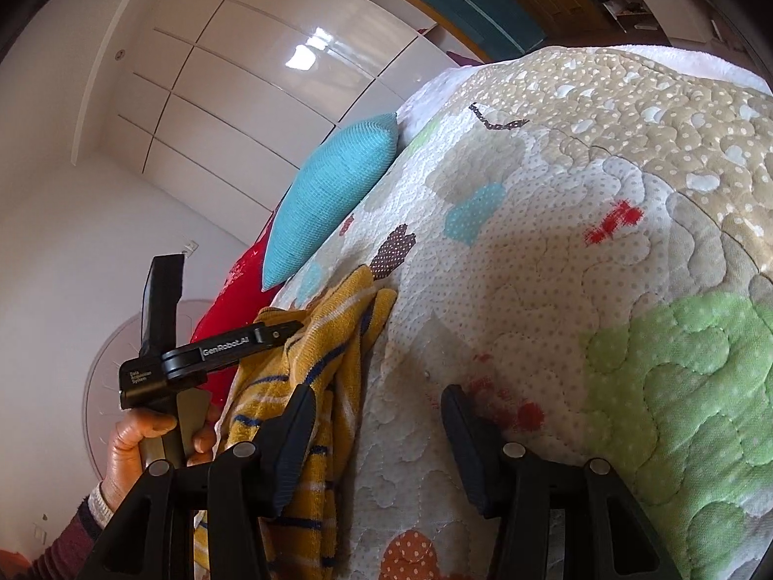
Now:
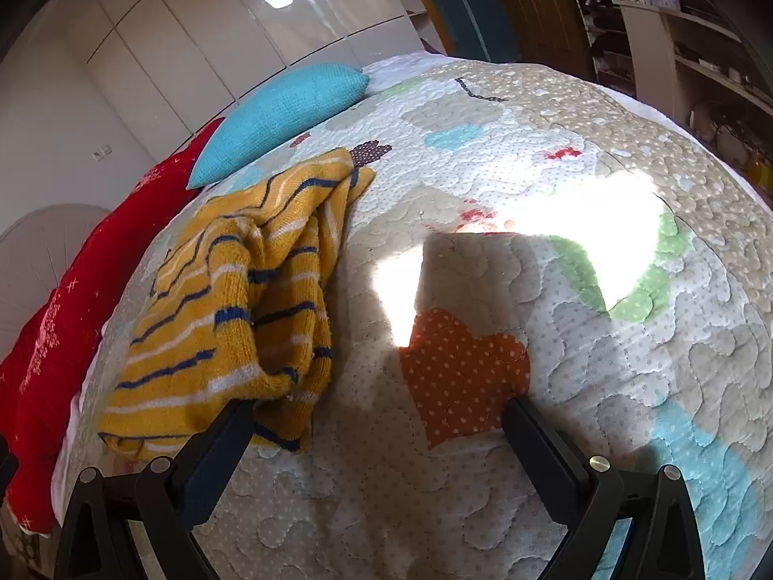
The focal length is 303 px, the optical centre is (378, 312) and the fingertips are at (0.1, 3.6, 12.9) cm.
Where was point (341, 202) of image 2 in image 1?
[352, 367]
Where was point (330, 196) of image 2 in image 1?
[340, 365]
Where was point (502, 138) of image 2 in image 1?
[527, 206]
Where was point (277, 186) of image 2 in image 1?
[292, 360]
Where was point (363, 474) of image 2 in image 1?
out of view
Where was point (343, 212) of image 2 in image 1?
[358, 372]
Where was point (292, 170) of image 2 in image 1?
[306, 333]
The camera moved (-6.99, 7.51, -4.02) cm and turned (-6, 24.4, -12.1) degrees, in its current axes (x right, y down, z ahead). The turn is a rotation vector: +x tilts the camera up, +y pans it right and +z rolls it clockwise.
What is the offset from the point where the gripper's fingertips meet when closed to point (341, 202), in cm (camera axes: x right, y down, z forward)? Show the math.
In image 1: (352, 367)
Lens distortion: small
Corrected for the turn = (352, 367) rotated by (6, -24.4, 12.1) degrees = (200, 318)
Shift in x = 200 - 341 = -141 px
Pixels from centre = 200 - 378 = -178 px
Depth = (focal length * move right - pixels from centre * move ahead) / shift = (303 * (-6.99) - (-178) * (-4.02)) / (-141) = (-2117.97 - 715.56) / (-141) = -2833.53 / (-141) = 20.1 cm
Right of the camera ≈ -2.6 cm
Down from the camera ≈ -7.6 cm
From the fingertips = (right, down, depth) - fingertips = (-2.6, -7.6, 20.1) - (0.1, 3.6, 12.9) = (-2.7, -11.2, 7.2) cm
If I closed now, would that point be between the fingertips? no
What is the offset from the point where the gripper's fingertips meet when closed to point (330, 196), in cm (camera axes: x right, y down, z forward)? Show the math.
In image 1: (340, 365)
Lens distortion: small
Corrected for the turn = (340, 365) rotated by (6, -24.4, 12.1) degrees = (185, 313)
Shift in x = 185 - 330 = -145 px
Pixels from centre = 185 - 378 = -193 px
Depth = (focal length * move right - pixels from centre * move ahead) / shift = (303 * (-6.99) - (-193) * (-4.02)) / (-145) = (-2117.97 - 775.86) / (-145) = -2893.83 / (-145) = 20.0 cm
Right of the camera ≈ -3.4 cm
Down from the camera ≈ -8.1 cm
From the fingertips = (right, down, depth) - fingertips = (-3.4, -8.1, 20.0) - (0.1, 3.6, 12.9) = (-3.5, -11.7, 7.1) cm
If I closed now, would that point be between the fingertips? no
